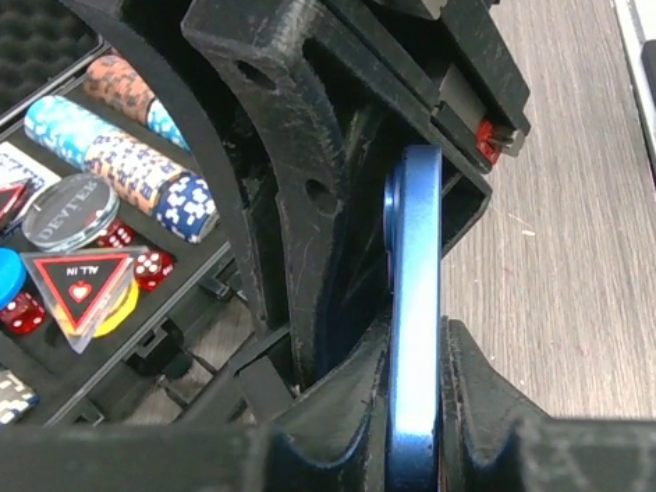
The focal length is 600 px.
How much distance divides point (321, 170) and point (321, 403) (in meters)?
0.048

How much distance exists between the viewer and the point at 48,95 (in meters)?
0.490

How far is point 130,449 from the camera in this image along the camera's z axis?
36 millimetres

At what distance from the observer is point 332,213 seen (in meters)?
0.129

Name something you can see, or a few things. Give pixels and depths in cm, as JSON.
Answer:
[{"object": "blue phone", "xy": [414, 337], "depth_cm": 9.4}]

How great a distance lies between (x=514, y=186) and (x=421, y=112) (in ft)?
1.095

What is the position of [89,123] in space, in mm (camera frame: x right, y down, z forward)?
(-159, -83, 442)

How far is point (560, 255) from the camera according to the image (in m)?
0.397

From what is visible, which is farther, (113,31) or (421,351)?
(113,31)

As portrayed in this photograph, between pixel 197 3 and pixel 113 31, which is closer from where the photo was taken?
pixel 197 3

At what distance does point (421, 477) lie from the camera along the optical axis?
0.085 m

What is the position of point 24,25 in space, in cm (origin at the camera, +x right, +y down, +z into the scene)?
(-23.0, -17.0, 51.0)

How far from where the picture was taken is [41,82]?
0.505 meters

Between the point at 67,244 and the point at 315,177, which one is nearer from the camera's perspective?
the point at 315,177

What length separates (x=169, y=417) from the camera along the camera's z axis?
0.384 m

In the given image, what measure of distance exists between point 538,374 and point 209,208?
22.6 cm

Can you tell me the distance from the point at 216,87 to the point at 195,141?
0.019 meters

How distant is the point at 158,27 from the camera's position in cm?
12.0
